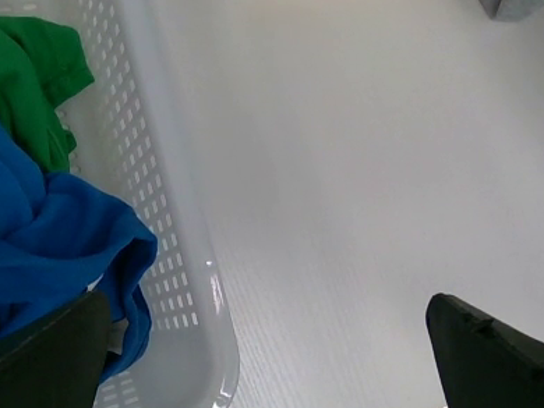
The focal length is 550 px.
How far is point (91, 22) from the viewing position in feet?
1.055

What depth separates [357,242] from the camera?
40.3 cm

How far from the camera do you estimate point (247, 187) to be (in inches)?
15.26

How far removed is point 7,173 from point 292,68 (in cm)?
22.9

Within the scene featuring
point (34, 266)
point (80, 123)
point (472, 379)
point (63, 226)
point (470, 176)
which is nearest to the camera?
point (472, 379)

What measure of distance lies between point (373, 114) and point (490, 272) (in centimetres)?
15.7

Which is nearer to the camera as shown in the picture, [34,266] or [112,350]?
[34,266]

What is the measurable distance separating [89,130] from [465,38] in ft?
1.048

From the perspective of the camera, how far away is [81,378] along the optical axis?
0.404 ft

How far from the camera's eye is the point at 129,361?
300 millimetres

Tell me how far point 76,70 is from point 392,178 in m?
0.237

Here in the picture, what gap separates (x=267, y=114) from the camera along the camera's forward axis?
1.323 feet

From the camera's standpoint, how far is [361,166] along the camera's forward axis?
0.416m

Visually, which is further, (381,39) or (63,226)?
(381,39)

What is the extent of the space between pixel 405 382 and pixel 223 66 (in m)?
0.267

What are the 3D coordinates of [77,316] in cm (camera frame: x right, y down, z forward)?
(-4.4, 2.6, 12.2)

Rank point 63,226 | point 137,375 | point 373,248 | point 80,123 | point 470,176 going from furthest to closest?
point 470,176 → point 373,248 → point 80,123 → point 137,375 → point 63,226

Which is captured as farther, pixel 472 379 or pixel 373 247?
pixel 373 247

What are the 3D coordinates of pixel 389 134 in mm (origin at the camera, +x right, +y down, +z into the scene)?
(93, -54, 429)

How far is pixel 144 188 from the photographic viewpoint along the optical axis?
11.67 inches

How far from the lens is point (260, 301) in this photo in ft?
1.225

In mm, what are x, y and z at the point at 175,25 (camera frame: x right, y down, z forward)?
(-69, -128, 398)

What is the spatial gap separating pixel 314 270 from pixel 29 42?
23.4cm
